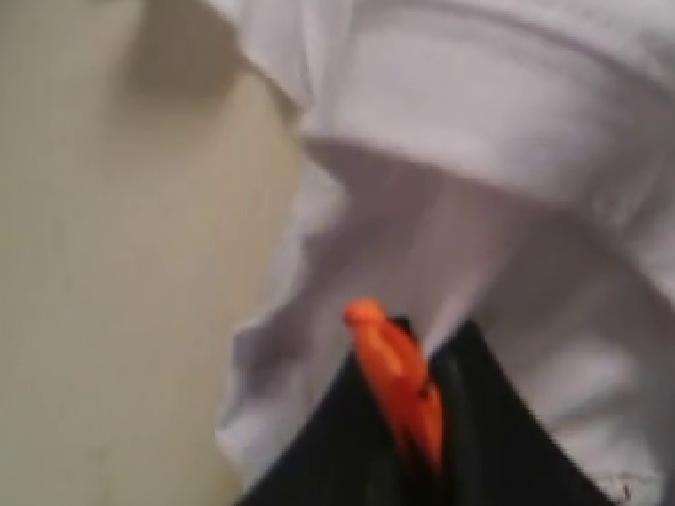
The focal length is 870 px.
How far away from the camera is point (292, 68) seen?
24.8 centimetres

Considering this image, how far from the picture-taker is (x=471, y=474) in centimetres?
8.1

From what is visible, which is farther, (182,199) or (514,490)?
(182,199)

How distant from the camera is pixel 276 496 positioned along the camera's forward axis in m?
0.08

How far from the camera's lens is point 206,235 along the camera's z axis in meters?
0.27

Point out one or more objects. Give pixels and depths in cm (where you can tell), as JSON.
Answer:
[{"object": "ribbed collar", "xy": [503, 105]}, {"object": "orange tag", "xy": [393, 371], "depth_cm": 9.8}]

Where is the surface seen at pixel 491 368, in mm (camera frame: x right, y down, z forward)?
(18, 13, 101)

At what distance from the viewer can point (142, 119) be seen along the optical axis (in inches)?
10.76

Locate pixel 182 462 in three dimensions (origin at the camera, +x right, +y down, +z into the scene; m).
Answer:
(-0.046, 0.062, 0.280)

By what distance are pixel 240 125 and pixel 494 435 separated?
0.619ft

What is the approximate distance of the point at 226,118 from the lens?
263mm

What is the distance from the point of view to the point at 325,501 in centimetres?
7.8

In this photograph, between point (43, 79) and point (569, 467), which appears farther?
point (43, 79)

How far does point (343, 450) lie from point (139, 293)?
0.668 ft

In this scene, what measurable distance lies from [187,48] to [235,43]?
0.02m

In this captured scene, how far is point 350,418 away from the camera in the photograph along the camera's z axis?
9.2 centimetres

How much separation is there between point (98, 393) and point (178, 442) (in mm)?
31
